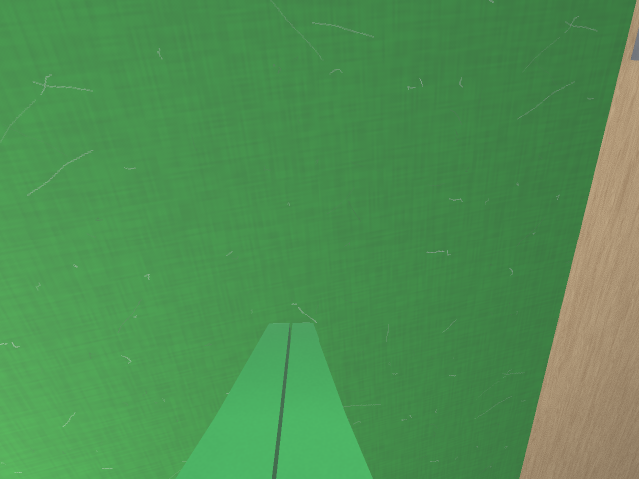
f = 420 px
Q: How far away does the point at <68, 107> sit from the point where this was shot?
A: 237 millimetres.
Q: What's the depth to the point at <506, 72>?
A: 292 millimetres.
Q: am i right that the point at <183, 382> is further from camera than the point at <623, 151>
A: Nope.
Q: Tell me if the point at <520, 415> is farther away than the point at <138, 359>.
A: Yep.
Q: Camera-to-point at <526, 401> range?
A: 481 millimetres.
Q: Could you work out the distance between the point at <68, 107> and the point at <506, 72>?
A: 283 millimetres.
